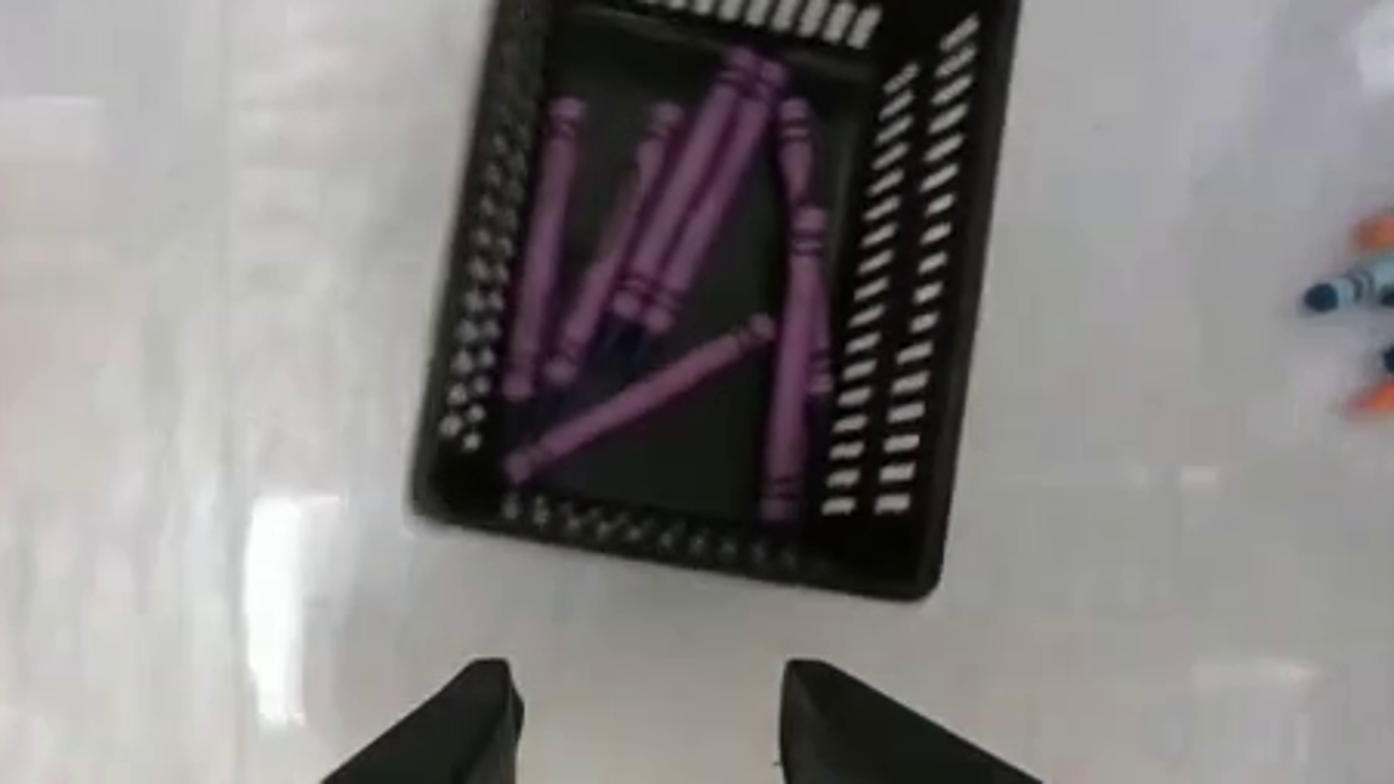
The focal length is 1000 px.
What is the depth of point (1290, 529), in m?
0.275
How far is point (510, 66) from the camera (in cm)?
21.4
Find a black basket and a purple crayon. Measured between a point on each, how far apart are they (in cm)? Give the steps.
Black basket: pixel (895, 38), depth ≈ 25.0 cm
Purple crayon: pixel (649, 393), depth ≈ 24.9 cm
Offset in the image plane ≈ 11.0 cm
Depth offset = 25.0 - 24.9 = 0.1 cm
Distance = sqrt(offset in the image plane^2 + depth offset^2) = sqrt(11.0^2 + 0.1^2) = 11.0 cm
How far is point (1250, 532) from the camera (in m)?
0.274
